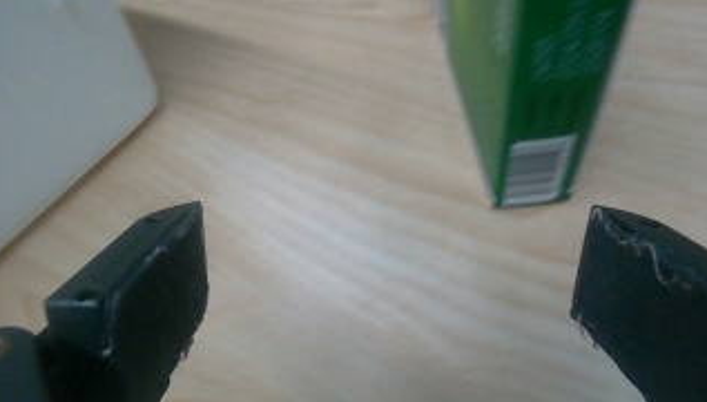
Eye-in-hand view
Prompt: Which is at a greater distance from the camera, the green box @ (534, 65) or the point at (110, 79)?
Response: point at (110, 79)

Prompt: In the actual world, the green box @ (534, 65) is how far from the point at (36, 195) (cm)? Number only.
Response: 18.7

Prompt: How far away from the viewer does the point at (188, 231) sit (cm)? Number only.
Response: 8.9

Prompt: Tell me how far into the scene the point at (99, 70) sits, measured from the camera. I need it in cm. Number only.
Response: 19.3

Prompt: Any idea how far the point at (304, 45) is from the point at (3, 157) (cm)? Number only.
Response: 14.9

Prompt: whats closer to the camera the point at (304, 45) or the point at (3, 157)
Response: point at (3, 157)

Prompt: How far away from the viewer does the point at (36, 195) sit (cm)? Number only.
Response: 18.8

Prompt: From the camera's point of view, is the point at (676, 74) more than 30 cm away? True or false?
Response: False.

